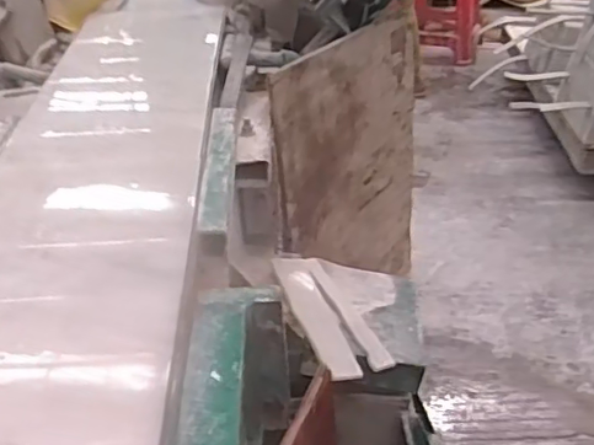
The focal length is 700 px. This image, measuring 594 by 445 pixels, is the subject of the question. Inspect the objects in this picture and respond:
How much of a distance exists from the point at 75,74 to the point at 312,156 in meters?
0.481

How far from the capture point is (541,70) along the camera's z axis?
2446 millimetres

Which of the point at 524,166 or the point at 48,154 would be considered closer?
the point at 48,154

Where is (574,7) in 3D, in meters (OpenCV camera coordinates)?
(0.886, -0.685, 2.196)

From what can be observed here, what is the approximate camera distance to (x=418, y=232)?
2.144 m

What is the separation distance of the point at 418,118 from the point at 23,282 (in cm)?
217.6

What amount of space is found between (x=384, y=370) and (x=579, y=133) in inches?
48.67

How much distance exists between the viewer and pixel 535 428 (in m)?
1.532

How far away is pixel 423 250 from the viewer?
6.752 ft

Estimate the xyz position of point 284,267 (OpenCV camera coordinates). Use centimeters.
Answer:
(-2.4, 8.9, 139.5)

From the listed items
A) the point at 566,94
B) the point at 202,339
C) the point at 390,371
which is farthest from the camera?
the point at 566,94

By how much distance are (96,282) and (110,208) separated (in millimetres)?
166

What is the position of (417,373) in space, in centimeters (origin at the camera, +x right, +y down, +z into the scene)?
(21.8, 27.2, 125.9)

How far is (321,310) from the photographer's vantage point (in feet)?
4.303

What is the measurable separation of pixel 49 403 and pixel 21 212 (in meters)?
0.344

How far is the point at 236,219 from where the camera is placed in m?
1.386

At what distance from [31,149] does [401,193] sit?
3.291 feet

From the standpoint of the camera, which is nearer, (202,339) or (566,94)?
(202,339)

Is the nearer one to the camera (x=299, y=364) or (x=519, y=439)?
(x=299, y=364)

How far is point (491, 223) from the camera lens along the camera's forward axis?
7.146 ft

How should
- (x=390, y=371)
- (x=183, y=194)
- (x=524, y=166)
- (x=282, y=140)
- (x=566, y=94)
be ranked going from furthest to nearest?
(x=524, y=166)
(x=566, y=94)
(x=282, y=140)
(x=390, y=371)
(x=183, y=194)

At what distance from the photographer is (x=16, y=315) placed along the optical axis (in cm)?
78.5

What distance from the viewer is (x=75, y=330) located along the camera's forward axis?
0.764m
